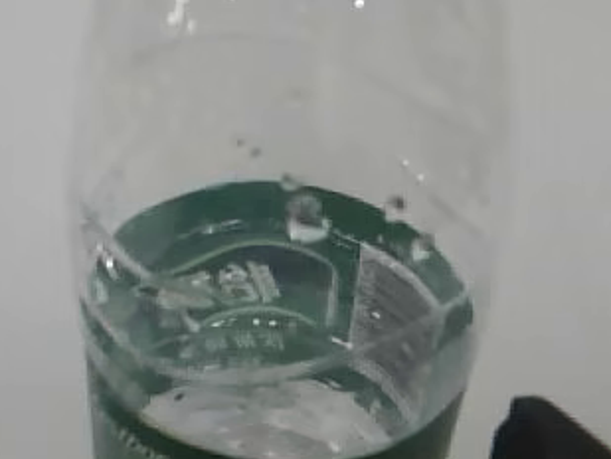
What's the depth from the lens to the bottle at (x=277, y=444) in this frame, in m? That's 0.124 meters.
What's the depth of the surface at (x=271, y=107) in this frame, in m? That's 0.334 meters.
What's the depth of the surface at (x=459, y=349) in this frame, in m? That's 0.241 meters.
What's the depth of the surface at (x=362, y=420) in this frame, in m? That's 0.127 meters.
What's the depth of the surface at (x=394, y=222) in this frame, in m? That's 0.278 meters.
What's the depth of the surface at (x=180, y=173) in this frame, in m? That's 0.300 meters.
